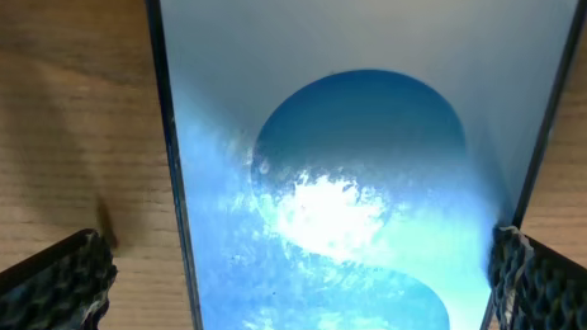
- move needed by the fingertips to reach the phone at (367, 111), gripper frame
[m]
= right by 0.013, then up by 0.035, then forward by 0.005
